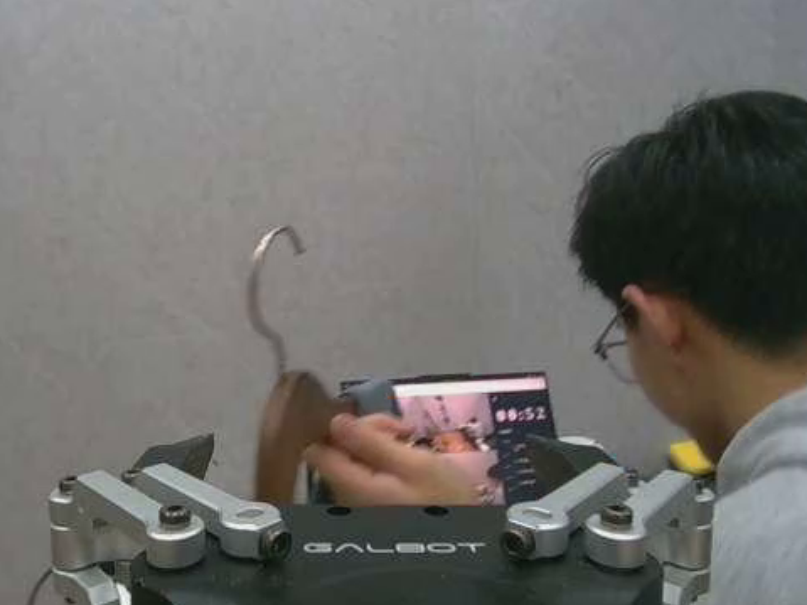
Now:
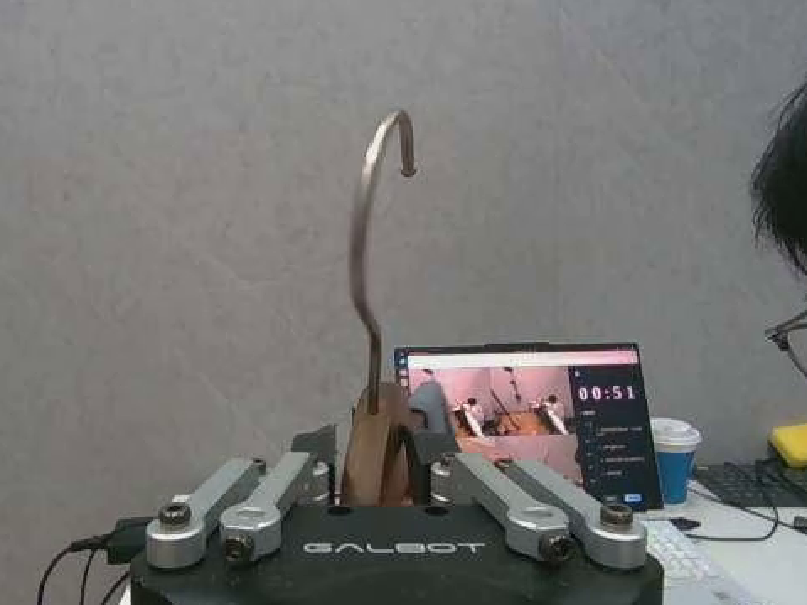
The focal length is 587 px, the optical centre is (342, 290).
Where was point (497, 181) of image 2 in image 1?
[426, 237]
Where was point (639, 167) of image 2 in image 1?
[544, 224]
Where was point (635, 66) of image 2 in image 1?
[537, 141]
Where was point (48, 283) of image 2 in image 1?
[32, 334]
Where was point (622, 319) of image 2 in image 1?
[536, 352]
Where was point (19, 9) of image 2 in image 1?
[10, 96]
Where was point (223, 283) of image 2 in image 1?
[190, 330]
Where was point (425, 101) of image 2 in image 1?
[362, 171]
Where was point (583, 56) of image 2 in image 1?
[493, 133]
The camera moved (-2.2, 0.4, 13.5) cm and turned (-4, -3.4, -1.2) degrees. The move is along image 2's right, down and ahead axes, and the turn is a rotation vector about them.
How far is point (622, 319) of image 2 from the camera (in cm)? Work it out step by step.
Same point in image 1: (536, 352)
Lens distortion: small
With the camera's turn undone = (536, 352) rotated by (4, 3.4, 1.2) degrees = (573, 316)
Parallax in x = 573 - 622 = -49 px
Pixels from centre = 573 - 342 = 231 px
Depth = (focal length * move right - pixels from centre * move ahead) / parallax = (587 * (-2.2) - 231 * 13.5) / (-49) = (-1291.4 - 3118.5) / (-49) = -4409.9 / (-49) = 90.0 cm
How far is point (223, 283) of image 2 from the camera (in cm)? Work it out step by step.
Same point in image 1: (190, 330)
Lens distortion: small
With the camera's turn undone = (190, 330) rotated by (4, 3.4, 1.2) degrees = (227, 286)
Parallax in x = 227 - 223 = 4 px, too small to triangulate
Depth ≈ 85.9 cm
